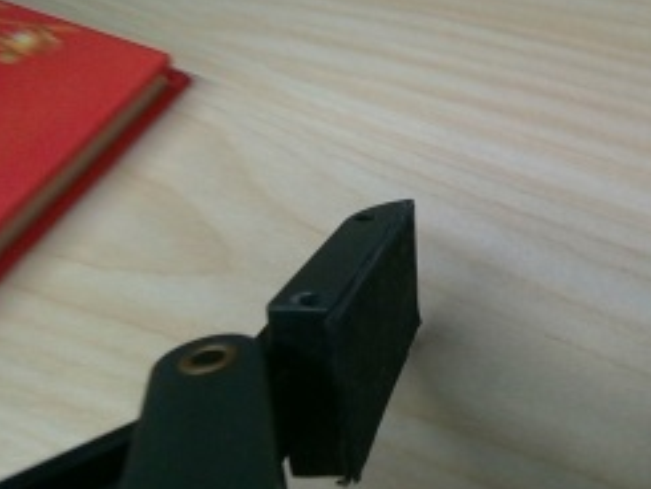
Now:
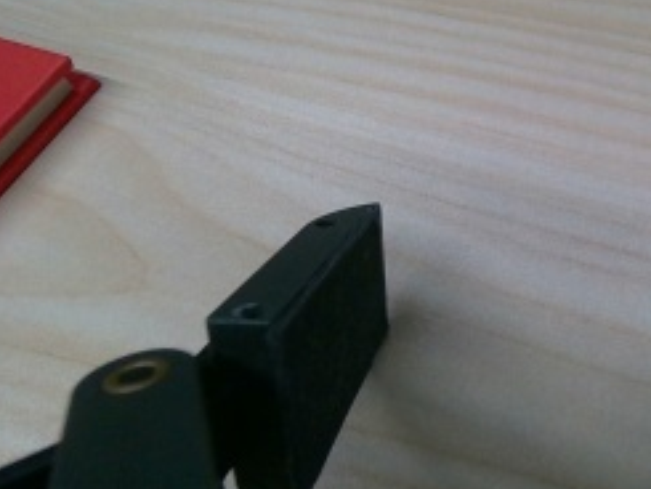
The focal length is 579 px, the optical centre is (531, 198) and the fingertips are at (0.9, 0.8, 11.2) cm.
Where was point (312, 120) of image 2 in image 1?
[383, 124]
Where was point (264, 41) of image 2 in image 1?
[342, 49]
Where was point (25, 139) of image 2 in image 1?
[124, 127]
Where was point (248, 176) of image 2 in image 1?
[322, 172]
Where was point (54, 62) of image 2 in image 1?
[153, 58]
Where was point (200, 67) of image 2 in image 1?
[284, 70]
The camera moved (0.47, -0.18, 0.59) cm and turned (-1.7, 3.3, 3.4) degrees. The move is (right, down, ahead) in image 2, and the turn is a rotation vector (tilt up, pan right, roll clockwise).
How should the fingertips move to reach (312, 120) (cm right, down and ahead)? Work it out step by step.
Same point in image 1: (383, 124)
Lens distortion: small
With the camera's turn undone = (383, 124) rotated by (1.7, -3.3, -3.4) degrees = (341, 115)
Parallax in x = 341 − 312 = 29 px
Pixels from centre = 341 − 531 = -190 px
Depth = (focal length × move right − pixels from centre × move ahead) ÷ parallax = (579 × 0.47 − (-190) × 0.59) ÷ 29 = (272.13 − (-112.1)) ÷ 29 = 384.23 ÷ 29 = 13.2 cm
Right of the camera = (x − centre x) × depth ÷ focal length = (312 − 531) × 13.2 ÷ 579 = -5.0 cm
Down from the camera = (y − centre y) × depth ÷ focal length = (120 − 198) × 13.2 ÷ 579 = -1.8 cm
Offset = (right, down, depth) − fingertips = (-5.0, -1.8, 13.2) − (0.9, 0.8, 11.2) = (-5.9, -2.6, 2.0) cm
Between the fingers? no
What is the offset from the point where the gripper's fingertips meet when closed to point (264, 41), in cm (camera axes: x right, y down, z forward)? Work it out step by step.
Same point in image 1: (342, 49)
Lens distortion: small
With the camera's turn undone = (342, 49) rotated by (1.7, -3.3, -3.4) degrees = (293, 40)
Parallax in x = 293 − 264 = 29 px
Pixels from centre = 293 − 531 = -238 px
Depth = (focal length × move right − pixels from centre × move ahead) ÷ parallax = (579 × 0.47 − (-238) × 0.59) ÷ 29 = (272.13 − (-140.42)) ÷ 29 = 412.55 ÷ 29 = 14.2 cm
Right of the camera = (x − centre x) × depth ÷ focal length = (264 − 531) × 14.2 ÷ 579 = -6.5 cm
Down from the camera = (y − centre y) × depth ÷ focal length = (41 − 198) × 14.2 ÷ 579 = -3.9 cm
Offset = (right, down, depth) − fingertips = (-6.5, -3.9, 14.2) − (0.9, 0.8, 11.2) = (-7.4, -4.7, 3.0) cm
Between the fingers? no
